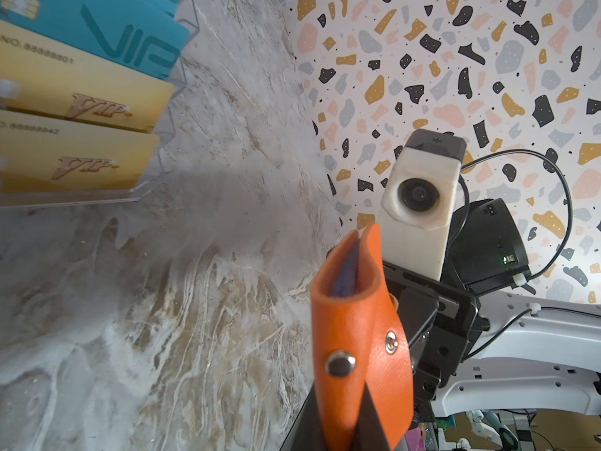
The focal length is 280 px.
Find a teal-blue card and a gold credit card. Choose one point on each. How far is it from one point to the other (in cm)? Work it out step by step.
Teal-blue card: pixel (80, 8), depth ≈ 13.3 cm
Gold credit card: pixel (31, 71), depth ≈ 12.7 cm
Difference across the image ≈ 3.5 cm
Depth difference = 13.3 − 12.7 = 0.6 cm
Straight-line distance = √(difference across the image² + depth difference²) = √(3.5² + 0.6²) = 3.6 cm
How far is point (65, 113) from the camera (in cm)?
14.9
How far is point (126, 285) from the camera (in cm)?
19.9
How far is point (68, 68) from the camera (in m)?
0.137
